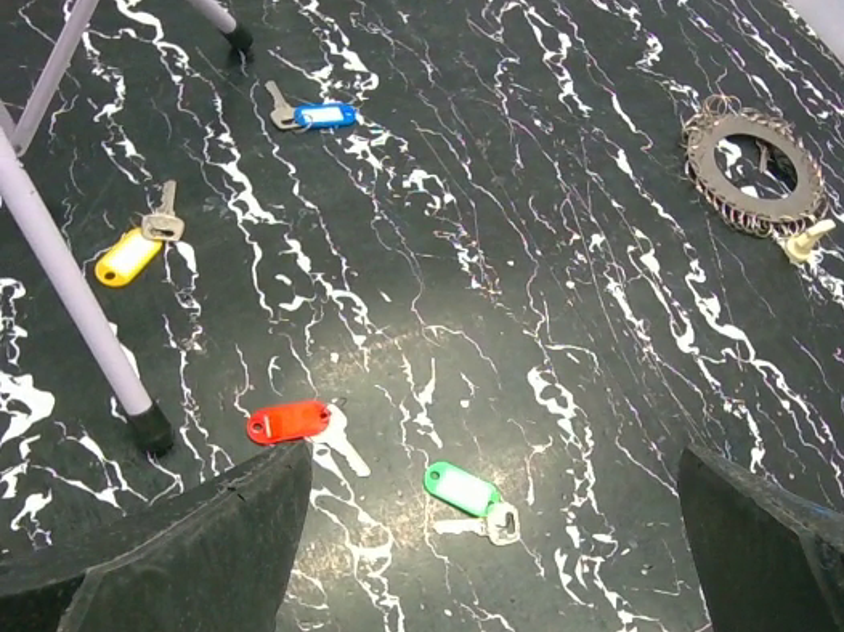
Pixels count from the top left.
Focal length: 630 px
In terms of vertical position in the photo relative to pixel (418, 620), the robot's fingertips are further up.
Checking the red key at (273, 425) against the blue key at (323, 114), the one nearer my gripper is the red key.
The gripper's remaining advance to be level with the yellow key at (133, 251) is 24.5 cm.
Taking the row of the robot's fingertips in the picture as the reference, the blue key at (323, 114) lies above it.
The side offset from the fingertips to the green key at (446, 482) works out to 3.3 cm to the left.
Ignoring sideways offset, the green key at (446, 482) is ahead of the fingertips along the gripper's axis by 12.2 cm.
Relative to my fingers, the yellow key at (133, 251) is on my left.
